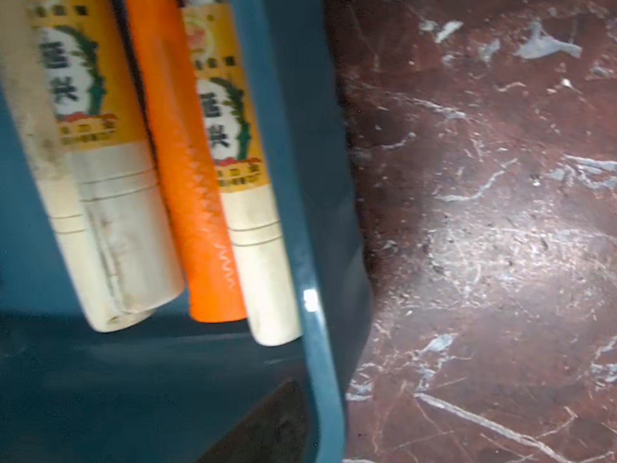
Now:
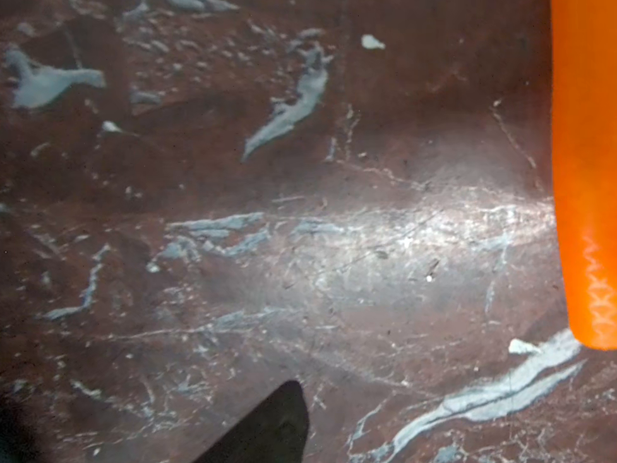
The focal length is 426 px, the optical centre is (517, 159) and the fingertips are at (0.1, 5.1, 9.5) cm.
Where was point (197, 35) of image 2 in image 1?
out of view
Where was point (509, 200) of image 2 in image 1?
out of view
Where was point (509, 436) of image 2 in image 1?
out of view
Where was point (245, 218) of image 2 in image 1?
out of view
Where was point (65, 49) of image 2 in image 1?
[568, 29]
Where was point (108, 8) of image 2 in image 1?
[609, 13]
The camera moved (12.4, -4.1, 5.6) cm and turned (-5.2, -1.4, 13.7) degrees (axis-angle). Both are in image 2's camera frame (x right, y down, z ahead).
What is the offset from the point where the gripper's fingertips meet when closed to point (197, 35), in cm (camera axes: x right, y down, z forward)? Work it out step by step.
Same point in image 1: out of view, so can't triangulate
Estimated depth: about 10.7 cm
Right of the camera: about -8.0 cm
Down from the camera: about -2.9 cm
From the fingertips = (right, down, depth) - fingertips = (-8.0, -2.9, 10.7) - (0.1, 5.1, 9.5) = (-8.1, -8.0, 1.2) cm
If I closed now, would that point be between the fingertips? no
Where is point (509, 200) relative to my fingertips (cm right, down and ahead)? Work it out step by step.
Same point in image 1: out of view, so can't triangulate
Estimated depth: about 12.4 cm
Right of the camera = (x - centre x) * depth / focal length = (509 - 517) * 12.4 / 426 = -0.2 cm
Down from the camera = (y - centre y) * depth / focal length = (200 - 159) * 12.4 / 426 = 1.2 cm
From the fingertips = (right, down, depth) - fingertips = (-0.2, 1.2, 12.4) - (0.1, 5.1, 9.5) = (-0.3, -3.9, 2.9) cm
If I closed now, would that point be between the fingertips? no
